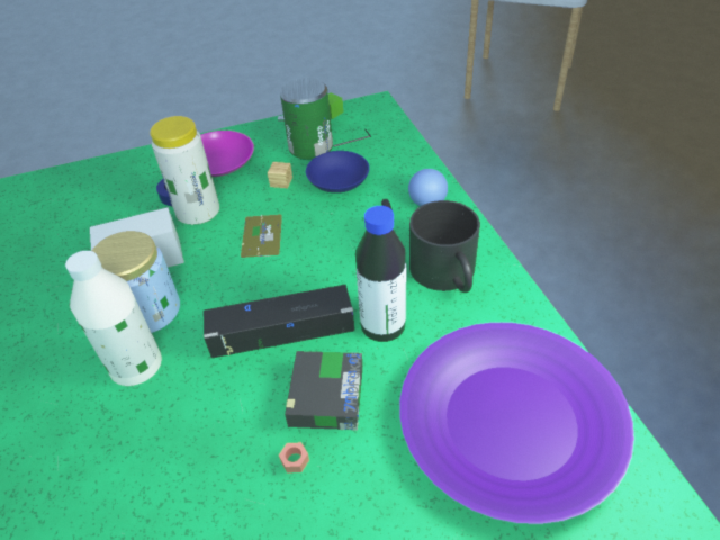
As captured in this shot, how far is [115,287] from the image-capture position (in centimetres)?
63.7

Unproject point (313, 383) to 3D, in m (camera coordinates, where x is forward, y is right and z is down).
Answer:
(0.672, -0.051, 0.123)

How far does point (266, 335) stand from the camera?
2.381 feet

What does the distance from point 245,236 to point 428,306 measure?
0.287m

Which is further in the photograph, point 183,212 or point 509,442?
point 183,212

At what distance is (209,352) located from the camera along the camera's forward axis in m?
0.727

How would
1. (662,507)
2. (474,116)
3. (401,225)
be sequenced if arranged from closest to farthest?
(662,507)
(401,225)
(474,116)

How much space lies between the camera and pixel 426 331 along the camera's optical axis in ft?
2.454

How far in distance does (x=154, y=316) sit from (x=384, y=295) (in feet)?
0.932

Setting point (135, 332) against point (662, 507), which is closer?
point (662, 507)

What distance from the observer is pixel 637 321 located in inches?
70.64

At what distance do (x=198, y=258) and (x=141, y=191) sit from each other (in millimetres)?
196

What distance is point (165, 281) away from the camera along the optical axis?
2.438 ft

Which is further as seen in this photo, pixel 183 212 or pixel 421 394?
pixel 183 212

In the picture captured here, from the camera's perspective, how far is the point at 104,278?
2.058 ft

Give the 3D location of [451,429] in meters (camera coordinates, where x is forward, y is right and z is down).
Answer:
(0.650, 0.096, 0.167)

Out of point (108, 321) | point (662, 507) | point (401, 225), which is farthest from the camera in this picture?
point (401, 225)

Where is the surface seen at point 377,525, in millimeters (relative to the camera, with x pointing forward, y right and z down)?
(587, 17, 243)

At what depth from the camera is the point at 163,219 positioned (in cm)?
82.9

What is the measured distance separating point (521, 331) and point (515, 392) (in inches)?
2.94

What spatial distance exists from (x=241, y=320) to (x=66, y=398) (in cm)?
21.6

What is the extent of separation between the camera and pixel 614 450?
23.97 inches

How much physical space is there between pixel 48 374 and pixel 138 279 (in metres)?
0.164
